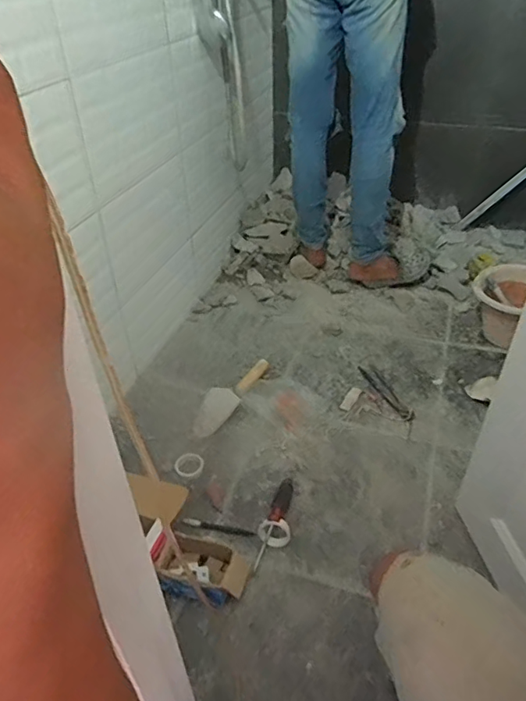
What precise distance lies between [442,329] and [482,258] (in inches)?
14.23

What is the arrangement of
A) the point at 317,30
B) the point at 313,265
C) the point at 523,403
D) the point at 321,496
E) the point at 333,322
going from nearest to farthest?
the point at 523,403, the point at 321,496, the point at 317,30, the point at 333,322, the point at 313,265

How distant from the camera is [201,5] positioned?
50.51 inches

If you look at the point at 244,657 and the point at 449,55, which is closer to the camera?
the point at 244,657

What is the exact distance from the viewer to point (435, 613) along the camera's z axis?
1.994 ft

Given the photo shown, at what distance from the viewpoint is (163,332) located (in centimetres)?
148.8

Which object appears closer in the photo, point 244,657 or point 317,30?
point 244,657

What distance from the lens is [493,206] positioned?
1999 millimetres

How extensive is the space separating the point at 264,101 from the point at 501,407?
4.952 feet

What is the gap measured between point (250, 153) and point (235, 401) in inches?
40.61

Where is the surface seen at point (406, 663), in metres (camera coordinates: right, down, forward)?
(0.169, 0.366, 0.609)

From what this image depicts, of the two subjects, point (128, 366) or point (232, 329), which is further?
point (232, 329)

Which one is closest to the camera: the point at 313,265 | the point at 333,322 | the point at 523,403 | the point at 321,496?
the point at 523,403

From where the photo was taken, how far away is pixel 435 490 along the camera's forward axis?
1075 mm

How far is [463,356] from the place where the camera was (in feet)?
4.65

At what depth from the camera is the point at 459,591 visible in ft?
2.06

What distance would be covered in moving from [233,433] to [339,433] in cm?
24.6

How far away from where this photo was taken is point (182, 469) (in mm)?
1111

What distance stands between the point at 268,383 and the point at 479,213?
1.17 meters

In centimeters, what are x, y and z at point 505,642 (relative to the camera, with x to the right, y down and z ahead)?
(26.4, 31.9, 56.7)

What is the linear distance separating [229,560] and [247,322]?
775mm

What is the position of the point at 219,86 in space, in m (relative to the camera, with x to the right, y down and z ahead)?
(-0.125, -0.763, 1.503)

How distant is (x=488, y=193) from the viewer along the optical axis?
1945 millimetres
